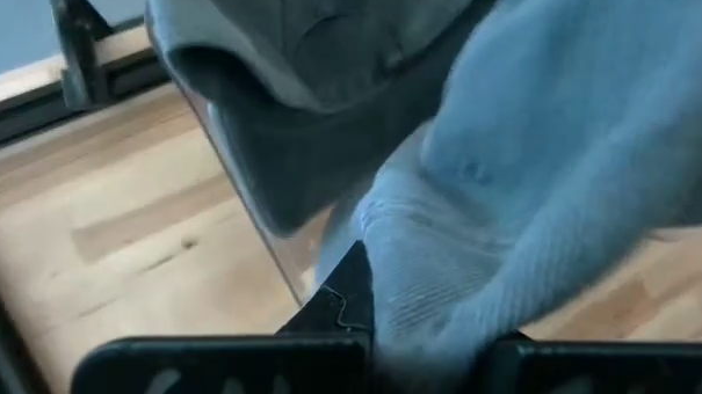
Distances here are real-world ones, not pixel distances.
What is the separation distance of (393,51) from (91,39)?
0.673 ft

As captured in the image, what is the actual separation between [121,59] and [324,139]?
6.34 inches

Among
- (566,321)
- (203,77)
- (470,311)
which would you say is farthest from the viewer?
(566,321)

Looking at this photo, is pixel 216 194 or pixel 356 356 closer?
pixel 356 356

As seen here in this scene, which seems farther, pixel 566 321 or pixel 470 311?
pixel 566 321

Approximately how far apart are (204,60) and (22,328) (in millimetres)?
239

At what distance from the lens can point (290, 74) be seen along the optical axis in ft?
0.64

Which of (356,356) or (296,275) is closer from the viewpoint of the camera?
(356,356)

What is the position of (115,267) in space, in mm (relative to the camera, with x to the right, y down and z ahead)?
(-166, 50, 263)

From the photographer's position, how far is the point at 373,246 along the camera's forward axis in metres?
0.09

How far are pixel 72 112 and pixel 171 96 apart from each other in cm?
6.7

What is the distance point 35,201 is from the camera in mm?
255

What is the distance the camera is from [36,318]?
25.1cm

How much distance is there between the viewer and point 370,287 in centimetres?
7.6

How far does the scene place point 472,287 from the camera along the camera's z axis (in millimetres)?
73

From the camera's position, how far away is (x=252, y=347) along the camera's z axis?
0.03 metres

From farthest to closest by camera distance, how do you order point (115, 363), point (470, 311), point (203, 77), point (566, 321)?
point (566, 321)
point (203, 77)
point (470, 311)
point (115, 363)

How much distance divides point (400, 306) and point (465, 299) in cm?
1.2

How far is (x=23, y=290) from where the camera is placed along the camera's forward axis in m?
0.25

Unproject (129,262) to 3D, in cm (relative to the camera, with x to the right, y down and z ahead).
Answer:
(-15.8, 4.7, 26.5)

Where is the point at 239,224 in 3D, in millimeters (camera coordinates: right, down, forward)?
(-84, 21, 283)

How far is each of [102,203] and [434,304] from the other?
10.77 inches

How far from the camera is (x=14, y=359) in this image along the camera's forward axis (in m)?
0.24
